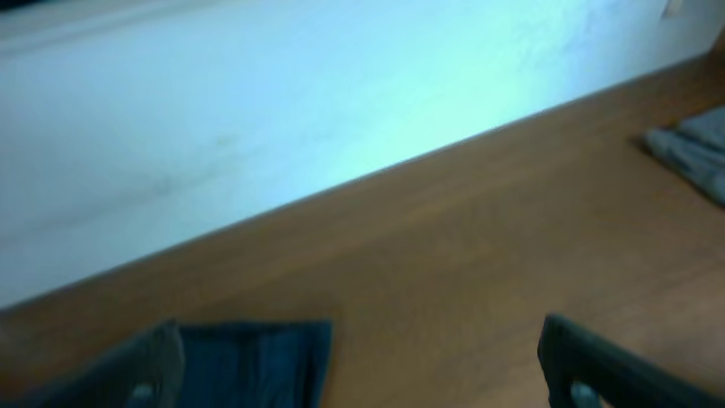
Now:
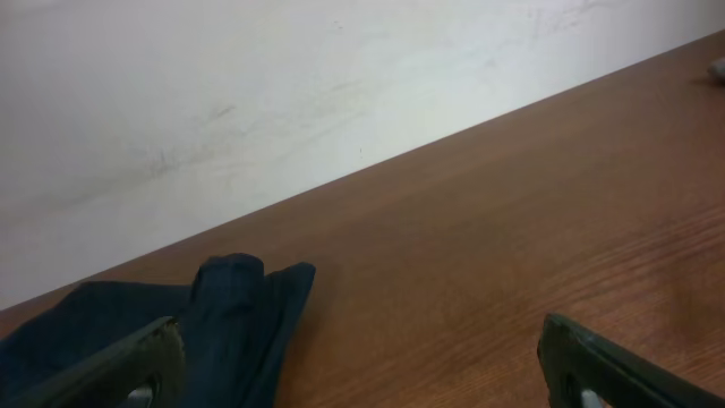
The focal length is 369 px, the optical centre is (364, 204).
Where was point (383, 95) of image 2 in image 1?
[377, 120]
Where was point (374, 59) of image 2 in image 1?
[374, 89]
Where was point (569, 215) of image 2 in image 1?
[518, 281]
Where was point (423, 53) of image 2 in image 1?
[419, 84]
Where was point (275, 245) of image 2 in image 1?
[281, 268]
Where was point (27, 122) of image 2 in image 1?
[20, 154]
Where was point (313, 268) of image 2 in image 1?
[330, 323]
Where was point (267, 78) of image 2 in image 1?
[271, 108]
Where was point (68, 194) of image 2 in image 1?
[69, 212]
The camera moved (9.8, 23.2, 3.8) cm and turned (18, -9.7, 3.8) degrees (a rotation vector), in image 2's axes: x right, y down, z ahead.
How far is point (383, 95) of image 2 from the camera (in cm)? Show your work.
Match in image 1: (377, 120)
Lens distortion: small
With the camera's turn undone = (377, 120) rotated by (-18, 9.7, -3.8) degrees = (438, 234)
Disparity in y = 234 − 95 = 139 px
Pixels from centre = 234 − 204 = 30 px
Depth = (focal length × move down − pixels from centre × move ahead) / disparity = (369 × 23.2 − 30 × 3.8) / 139 = (8560.8 − 114) / 139 = 8446.8 / 139 = 60.8 cm
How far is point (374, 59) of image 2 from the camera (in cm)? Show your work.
Match in image 1: (374, 89)
Lens distortion: small
With the camera's turn undone = (374, 89) rotated by (-18, 9.7, -3.8) degrees = (432, 205)
Disparity in y = 205 − 59 = 146 px
Pixels from centre = 205 − 204 = 1 px
Depth = (focal length × move down − pixels from centre × move ahead) / disparity = (369 × 23.2 − 1 × 3.8) / 146 = (8560.8 − 3.8) / 146 = 8557 / 146 = 58.6 cm
